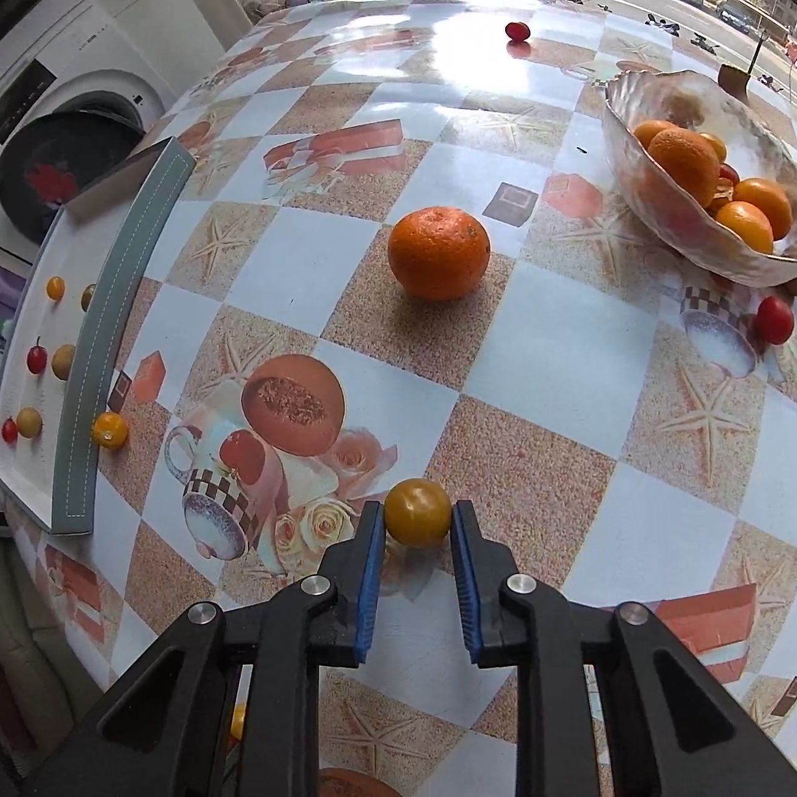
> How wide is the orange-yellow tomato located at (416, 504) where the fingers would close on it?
Approx. 2.1 centimetres
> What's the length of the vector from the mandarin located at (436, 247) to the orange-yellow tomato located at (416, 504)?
Approx. 8.5 centimetres
